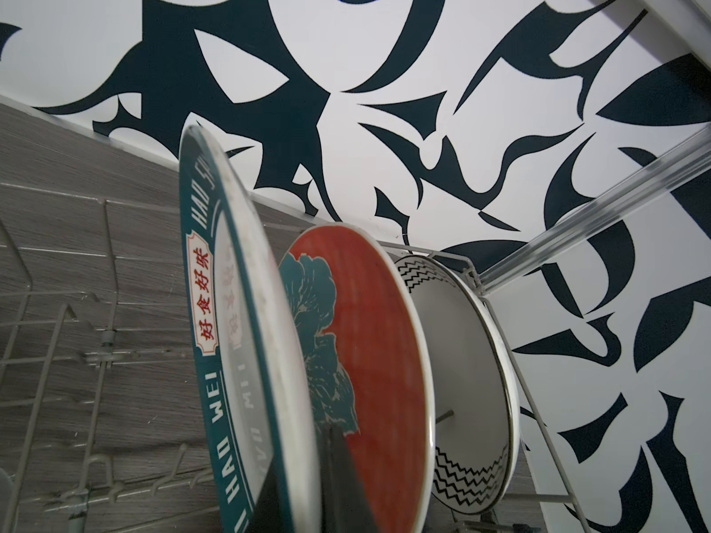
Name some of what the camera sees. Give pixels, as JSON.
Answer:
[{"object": "red flower plate", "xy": [368, 347]}, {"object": "zigzag-edged plate", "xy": [460, 359]}]

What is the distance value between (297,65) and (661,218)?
567 millimetres

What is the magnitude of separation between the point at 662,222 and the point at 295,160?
0.56 m

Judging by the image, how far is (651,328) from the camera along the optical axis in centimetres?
48.1

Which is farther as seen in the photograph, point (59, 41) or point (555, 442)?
point (555, 442)

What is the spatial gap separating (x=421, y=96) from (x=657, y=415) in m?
0.50

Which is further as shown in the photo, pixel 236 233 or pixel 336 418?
pixel 336 418

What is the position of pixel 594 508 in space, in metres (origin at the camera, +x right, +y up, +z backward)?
(0.338, -0.325, -0.475)

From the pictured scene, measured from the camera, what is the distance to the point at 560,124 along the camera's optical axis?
0.45 metres

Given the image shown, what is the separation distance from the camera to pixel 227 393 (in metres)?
0.18

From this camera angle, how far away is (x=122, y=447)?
0.783ft

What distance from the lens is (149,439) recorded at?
0.828 ft

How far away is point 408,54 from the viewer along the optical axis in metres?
0.37

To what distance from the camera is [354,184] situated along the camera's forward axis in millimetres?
500

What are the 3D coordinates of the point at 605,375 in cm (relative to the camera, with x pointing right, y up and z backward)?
(37.5, -15.6, -50.8)

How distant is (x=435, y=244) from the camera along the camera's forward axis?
24.50 inches

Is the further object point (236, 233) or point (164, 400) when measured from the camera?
point (164, 400)

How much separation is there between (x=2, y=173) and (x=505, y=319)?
0.83 metres
